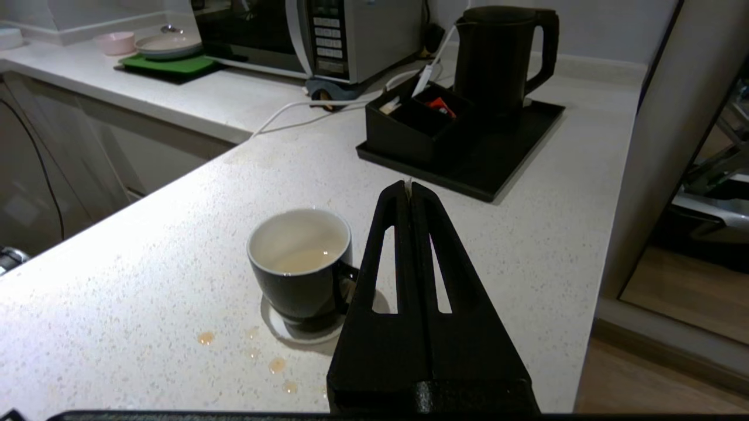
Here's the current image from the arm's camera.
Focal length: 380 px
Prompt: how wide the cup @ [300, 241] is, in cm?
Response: 8.2 centimetres

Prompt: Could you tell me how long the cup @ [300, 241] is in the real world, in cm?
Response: 11.6 centimetres

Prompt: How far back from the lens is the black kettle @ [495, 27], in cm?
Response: 59.5 centimetres

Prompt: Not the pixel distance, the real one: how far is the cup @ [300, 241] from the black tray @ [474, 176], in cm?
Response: 31.3 centimetres

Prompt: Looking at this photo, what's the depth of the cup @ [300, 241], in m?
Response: 0.369 metres

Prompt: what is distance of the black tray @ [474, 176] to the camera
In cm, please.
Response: 57.3 centimetres

